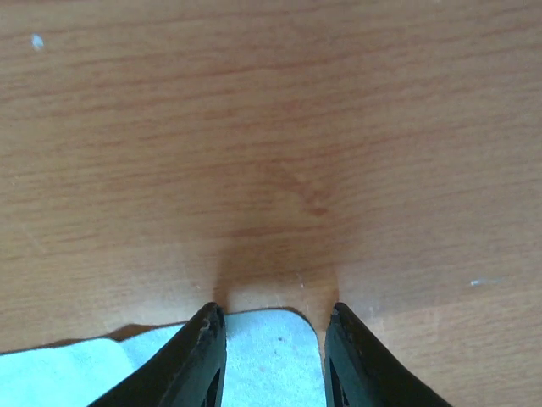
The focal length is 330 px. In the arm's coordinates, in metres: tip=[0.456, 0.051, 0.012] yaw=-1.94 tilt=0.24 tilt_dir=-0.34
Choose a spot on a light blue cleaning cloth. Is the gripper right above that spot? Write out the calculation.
Light blue cleaning cloth: pixel (273, 368)
Spot straight below the gripper: (275, 311)
Offset right in the image ≈ -0.001 m
Offset up in the image ≈ -0.020 m
Image right, in the arm's axes = (cos(yaw), sin(yaw)) = (cos(-1.94), sin(-1.94)) = (-0.361, -0.933)
Image up, in the arm's axes = (-sin(yaw), cos(yaw)) = (0.933, -0.361)
Move = offset right × image right + offset up × image up = -0.001 × (-0.361, -0.933) + (-0.020) × (0.933, -0.361) = (-0.018, 0.008) m
Target = tip + move = (0.456, 0.051) + (-0.018, 0.008) = (0.438, 0.059) m
Distance to move = √((-0.018)² + 0.008²) = 0.01970 m
Lined up (within 0.02 m)? 0.01970 < 0.02, so yes
